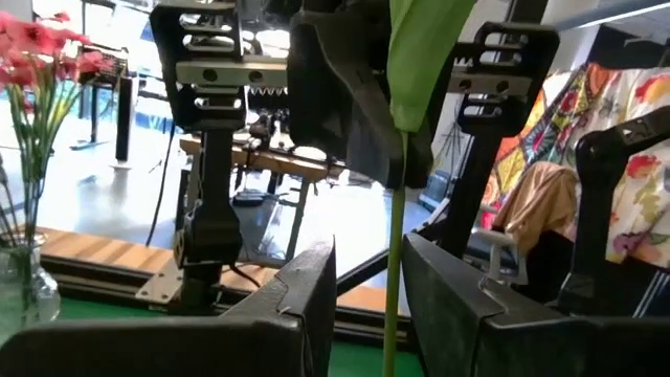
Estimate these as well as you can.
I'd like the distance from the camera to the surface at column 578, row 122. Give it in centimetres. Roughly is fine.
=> 216 cm.
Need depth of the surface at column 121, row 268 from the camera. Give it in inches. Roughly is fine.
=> 22 in.
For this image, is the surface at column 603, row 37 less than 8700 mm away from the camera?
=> Yes.
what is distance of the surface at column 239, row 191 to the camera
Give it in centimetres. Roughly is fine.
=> 289 cm.
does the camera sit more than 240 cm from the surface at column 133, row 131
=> Yes.
